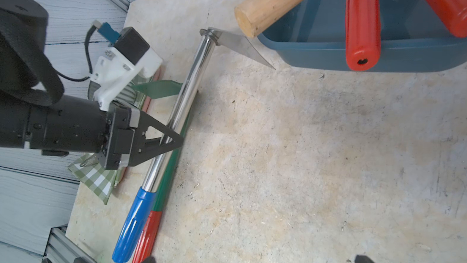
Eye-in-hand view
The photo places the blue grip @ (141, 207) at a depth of 0.287 meters.
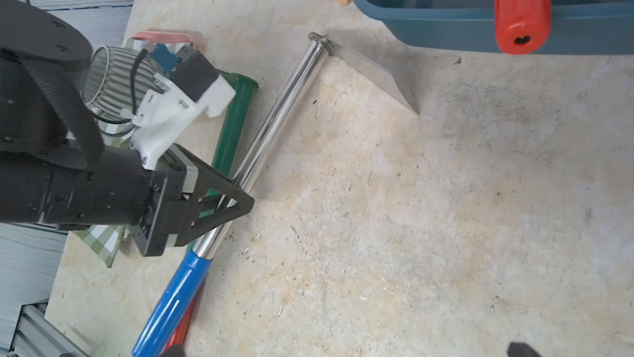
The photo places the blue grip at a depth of 0.325 meters.
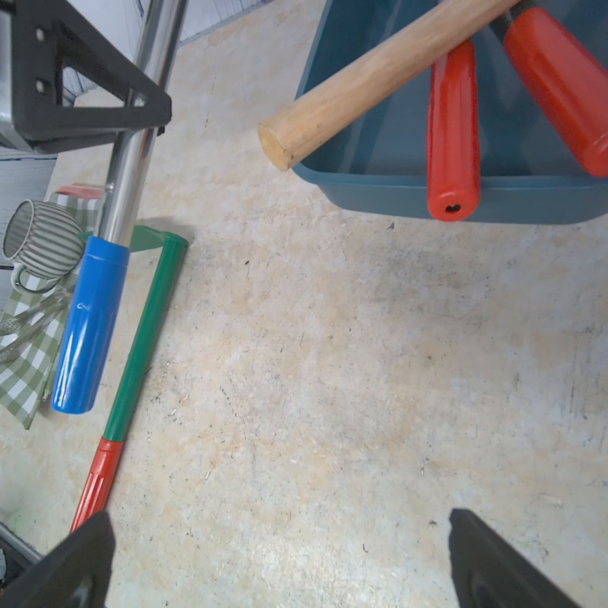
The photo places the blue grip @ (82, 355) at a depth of 0.206 meters.
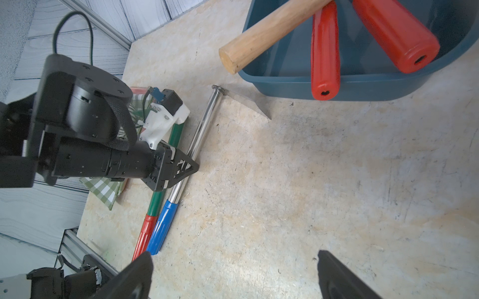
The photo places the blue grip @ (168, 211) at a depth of 0.341 meters.
